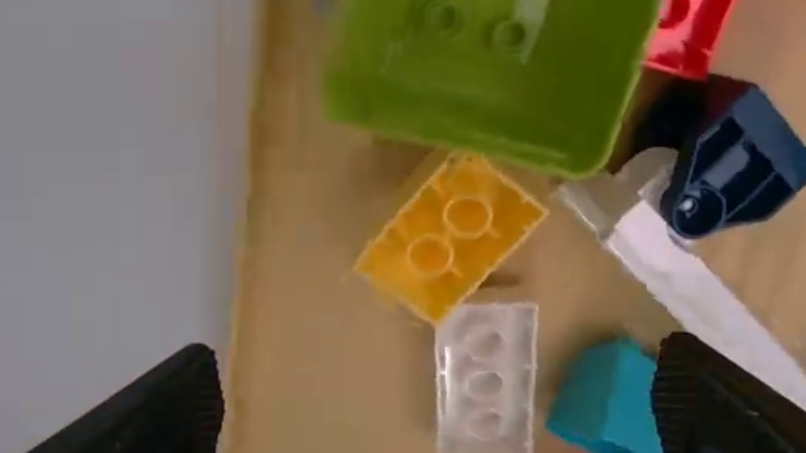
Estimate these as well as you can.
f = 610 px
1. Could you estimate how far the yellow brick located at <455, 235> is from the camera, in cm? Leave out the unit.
16.8
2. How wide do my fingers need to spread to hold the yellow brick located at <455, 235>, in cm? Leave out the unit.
3.1
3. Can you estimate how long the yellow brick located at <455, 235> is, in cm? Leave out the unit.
4.7
